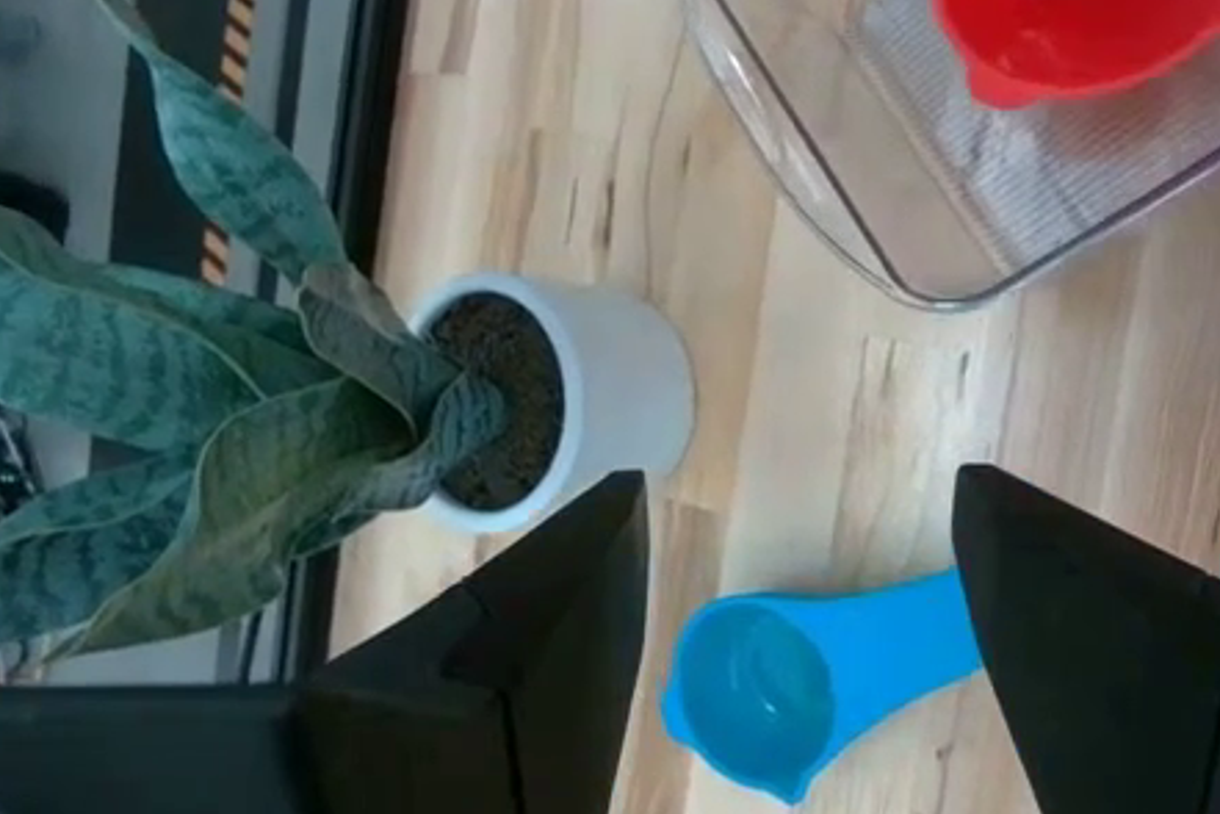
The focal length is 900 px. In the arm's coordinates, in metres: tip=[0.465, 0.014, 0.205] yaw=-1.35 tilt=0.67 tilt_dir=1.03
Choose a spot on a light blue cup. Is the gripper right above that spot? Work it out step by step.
Light blue cup: pixel (775, 674)
Where the gripper would land: (1069, 464)
Gap right in the image ≈ -0.103 m
Gap up in the image ≈ -0.077 m
Image right, in the arm's axes = (cos(yaw), sin(yaw)) = (cos(-1.35), sin(-1.35)) = (0.219, -0.976)
Image up, in the arm's axes = (-sin(yaw), cos(yaw)) = (0.976, 0.219)
Move = gap right · image right + gap up · image up = -0.103 · (0.219, -0.976) + (-0.077) · (0.976, 0.219) = (-0.098, 0.084) m
Target = tip + move = (0.465, 0.014) + (-0.098, 0.084) = (0.367, 0.098) m
Length of the move = √((-0.098)² + 0.084²) = 0.129 m
Lined up (within 0.02 m)? 0.129 ≥ 0.02, so no
